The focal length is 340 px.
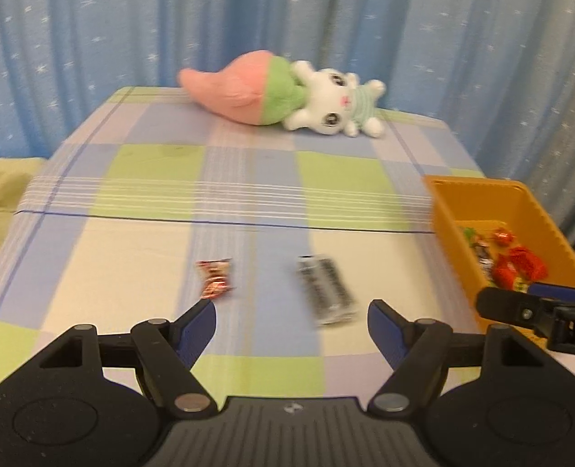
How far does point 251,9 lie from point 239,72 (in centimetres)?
31.4

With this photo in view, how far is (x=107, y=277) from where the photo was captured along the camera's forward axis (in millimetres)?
346

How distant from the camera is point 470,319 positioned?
0.361 meters

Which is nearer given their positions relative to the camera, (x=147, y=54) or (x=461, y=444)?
(x=461, y=444)

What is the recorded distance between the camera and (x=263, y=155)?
541 mm

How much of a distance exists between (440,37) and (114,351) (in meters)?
0.861

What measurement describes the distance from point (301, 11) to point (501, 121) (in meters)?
0.678

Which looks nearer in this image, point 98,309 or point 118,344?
point 118,344

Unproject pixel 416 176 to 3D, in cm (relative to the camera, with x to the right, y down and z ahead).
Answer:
(22.3, -9.8, 55.5)

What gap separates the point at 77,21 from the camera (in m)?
0.602

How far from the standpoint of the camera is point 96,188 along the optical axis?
44.1cm

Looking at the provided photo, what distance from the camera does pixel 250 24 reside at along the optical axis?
28.28 inches

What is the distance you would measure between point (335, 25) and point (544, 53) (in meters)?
0.595

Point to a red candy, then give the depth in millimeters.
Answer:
[215, 278], 351 millimeters

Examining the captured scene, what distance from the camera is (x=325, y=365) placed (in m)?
0.310

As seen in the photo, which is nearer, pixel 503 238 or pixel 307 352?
pixel 307 352

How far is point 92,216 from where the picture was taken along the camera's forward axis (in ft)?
1.328

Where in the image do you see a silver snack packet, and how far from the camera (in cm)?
(326,288), 34.9 cm

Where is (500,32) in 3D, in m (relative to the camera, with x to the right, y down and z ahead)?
(0.579, -0.544, 0.670)
